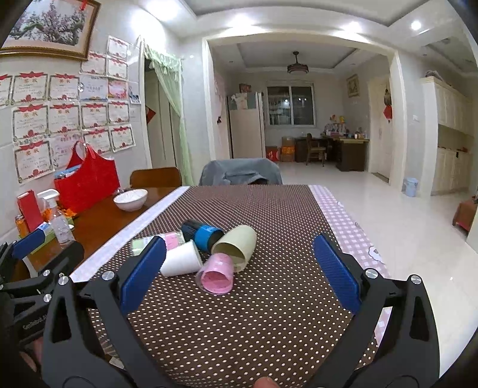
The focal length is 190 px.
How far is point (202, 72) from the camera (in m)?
2.21
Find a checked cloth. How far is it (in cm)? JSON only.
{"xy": [349, 233], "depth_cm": 44.4}
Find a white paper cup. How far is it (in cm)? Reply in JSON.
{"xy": [181, 260], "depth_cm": 33.7}
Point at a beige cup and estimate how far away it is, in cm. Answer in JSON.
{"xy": [236, 249], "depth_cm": 37.2}
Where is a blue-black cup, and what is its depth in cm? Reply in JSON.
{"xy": [203, 233], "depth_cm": 41.2}
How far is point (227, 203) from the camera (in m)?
0.72
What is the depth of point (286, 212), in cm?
60.6
